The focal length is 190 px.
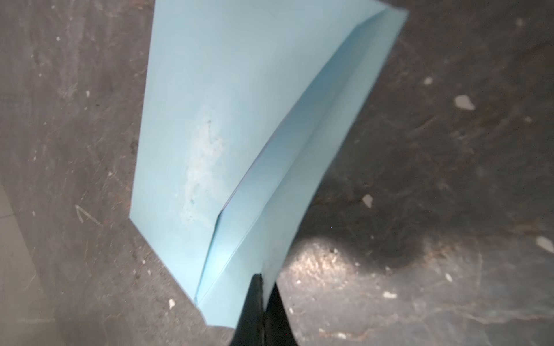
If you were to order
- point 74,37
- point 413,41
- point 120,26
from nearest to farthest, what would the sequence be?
point 413,41
point 120,26
point 74,37

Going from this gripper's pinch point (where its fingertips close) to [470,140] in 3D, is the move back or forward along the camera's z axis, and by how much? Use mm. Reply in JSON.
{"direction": "back", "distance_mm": 19}

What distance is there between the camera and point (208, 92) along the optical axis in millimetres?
126

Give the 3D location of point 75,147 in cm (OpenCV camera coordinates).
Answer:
(-22.7, -2.9, 23.2)

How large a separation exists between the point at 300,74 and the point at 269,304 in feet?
0.319

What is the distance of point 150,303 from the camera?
216 mm

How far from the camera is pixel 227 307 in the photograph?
0.505 ft

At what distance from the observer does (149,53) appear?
146 mm

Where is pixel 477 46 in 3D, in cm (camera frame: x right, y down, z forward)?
(7.6, -4.3, 7.0)

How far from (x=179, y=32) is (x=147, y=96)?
0.180 ft

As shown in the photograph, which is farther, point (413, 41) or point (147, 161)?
point (147, 161)

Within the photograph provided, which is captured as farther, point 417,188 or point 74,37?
point 74,37

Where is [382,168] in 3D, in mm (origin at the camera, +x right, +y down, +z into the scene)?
(55, -2, 90)

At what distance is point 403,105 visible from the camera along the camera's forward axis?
0.271ft

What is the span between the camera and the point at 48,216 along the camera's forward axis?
328 mm

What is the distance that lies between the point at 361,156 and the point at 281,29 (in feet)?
0.236

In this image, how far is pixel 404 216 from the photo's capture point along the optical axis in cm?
9.0

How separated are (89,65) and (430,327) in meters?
0.313

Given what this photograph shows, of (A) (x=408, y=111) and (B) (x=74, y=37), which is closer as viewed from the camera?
(A) (x=408, y=111)

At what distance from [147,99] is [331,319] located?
197 millimetres

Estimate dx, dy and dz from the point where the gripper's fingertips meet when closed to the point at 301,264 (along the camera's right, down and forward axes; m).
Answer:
(0.023, 0.002, 0.024)

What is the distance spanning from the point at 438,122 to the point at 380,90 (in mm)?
25

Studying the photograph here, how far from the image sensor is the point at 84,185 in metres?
0.240

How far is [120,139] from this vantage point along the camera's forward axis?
185 millimetres

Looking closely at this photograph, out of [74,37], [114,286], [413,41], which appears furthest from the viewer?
[114,286]

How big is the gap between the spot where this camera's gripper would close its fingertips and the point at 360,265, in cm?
5.3

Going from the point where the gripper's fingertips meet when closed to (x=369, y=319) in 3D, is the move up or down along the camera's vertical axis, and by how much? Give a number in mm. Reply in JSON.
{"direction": "down", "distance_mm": 24}
